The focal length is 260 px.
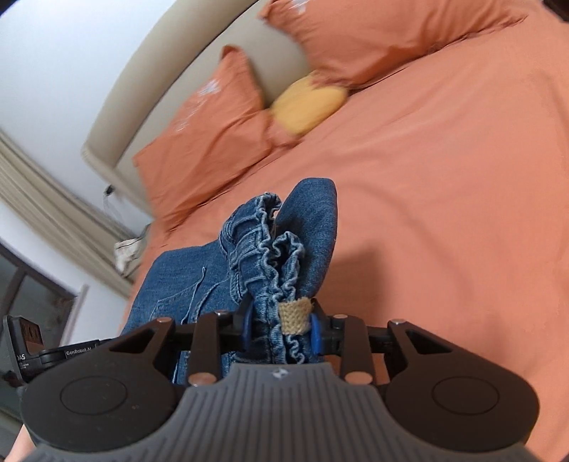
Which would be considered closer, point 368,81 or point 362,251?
point 362,251

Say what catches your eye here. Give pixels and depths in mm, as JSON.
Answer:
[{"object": "gathered elastic waistband", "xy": [270, 256], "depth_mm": 138}, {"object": "tan woven drawstring", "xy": [293, 316], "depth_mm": 117}]

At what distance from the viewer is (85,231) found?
1479 mm

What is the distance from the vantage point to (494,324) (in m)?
0.192

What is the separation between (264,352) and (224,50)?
0.944 m

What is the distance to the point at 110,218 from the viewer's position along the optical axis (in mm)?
1665

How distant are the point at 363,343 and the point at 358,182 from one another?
15.42 inches

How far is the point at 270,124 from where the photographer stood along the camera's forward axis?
28.60 inches

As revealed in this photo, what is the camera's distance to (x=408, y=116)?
0.422 metres

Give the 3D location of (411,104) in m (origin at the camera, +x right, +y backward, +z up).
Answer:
(0.252, -0.432, 0.268)

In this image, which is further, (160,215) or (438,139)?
(160,215)

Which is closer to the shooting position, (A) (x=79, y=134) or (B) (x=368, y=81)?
(B) (x=368, y=81)

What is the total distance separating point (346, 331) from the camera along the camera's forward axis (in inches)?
3.32

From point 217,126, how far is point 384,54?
0.518 meters

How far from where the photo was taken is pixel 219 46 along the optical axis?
742 mm

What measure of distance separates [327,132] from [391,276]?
1.381ft

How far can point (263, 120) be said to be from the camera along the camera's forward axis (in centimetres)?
72.4

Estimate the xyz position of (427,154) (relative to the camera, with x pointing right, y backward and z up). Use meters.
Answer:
(0.222, -0.352, 0.132)
